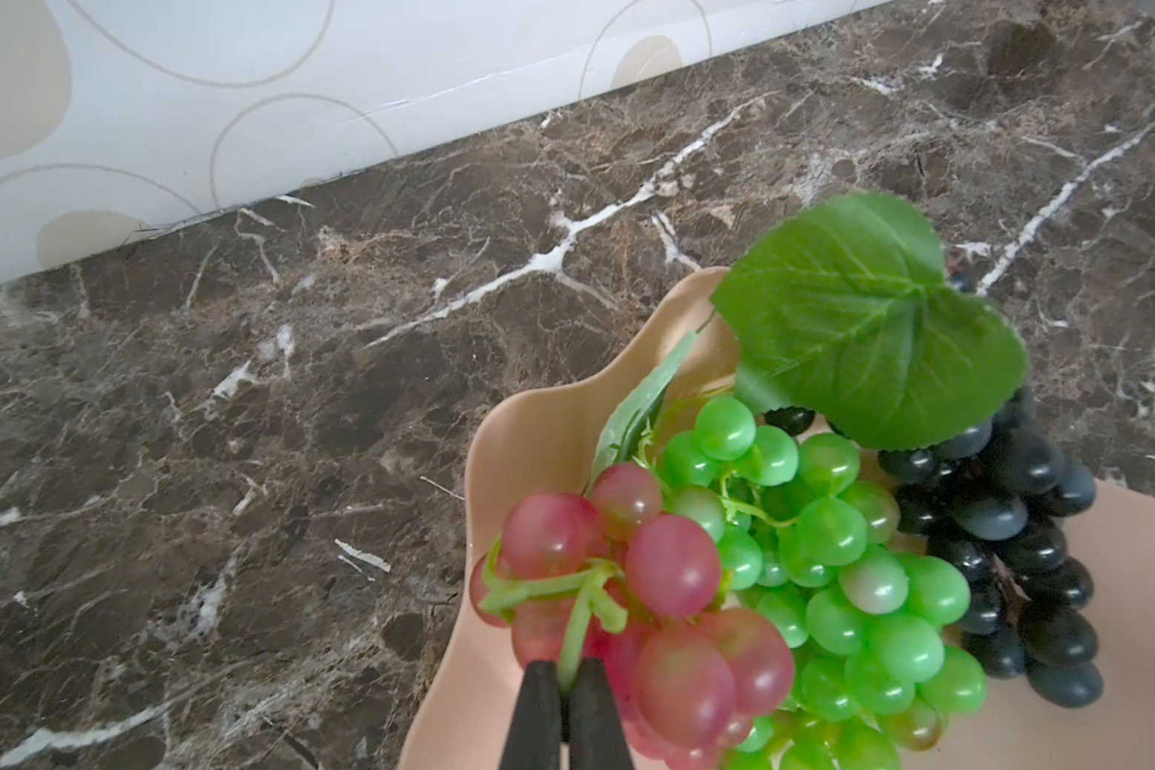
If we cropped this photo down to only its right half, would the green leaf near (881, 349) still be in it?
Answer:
Yes.
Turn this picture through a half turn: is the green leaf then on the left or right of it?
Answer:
Left.
